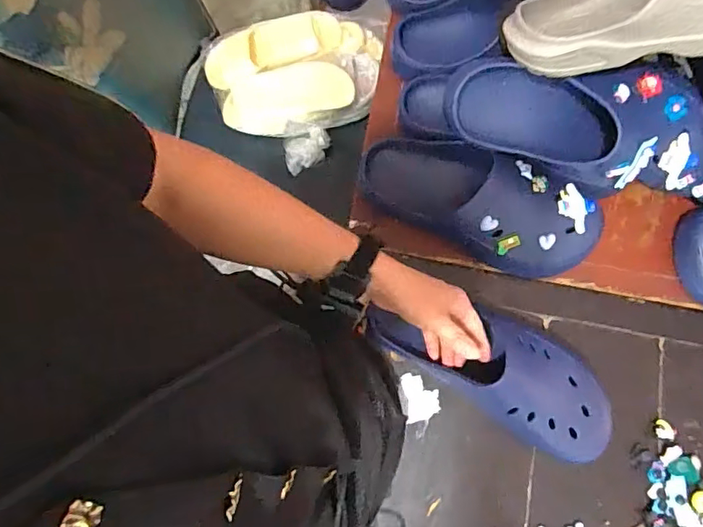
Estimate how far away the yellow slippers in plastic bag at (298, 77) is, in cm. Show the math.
Endpoints: (208, 83), (382, 45)
Real size ≈ 36.9 cm
Size in pixels = √((382 − 208)² + (83 − 45)²) = 178 px
Focal length ≈ 500 px
Distance = focal length × real size / size in pixels = 500 × 36.9 / 178 = 103.7 cm
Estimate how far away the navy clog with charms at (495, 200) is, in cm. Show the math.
Endpoints: (370, 148), (589, 252)
Real size ≈ 29.6 cm
Size in pixels = √((589 − 370)² + (252 − 148)²) = 242 px
Distance = focal length × real size / size in pixels = 500 × 29.6 / 242 = 61.2 cm
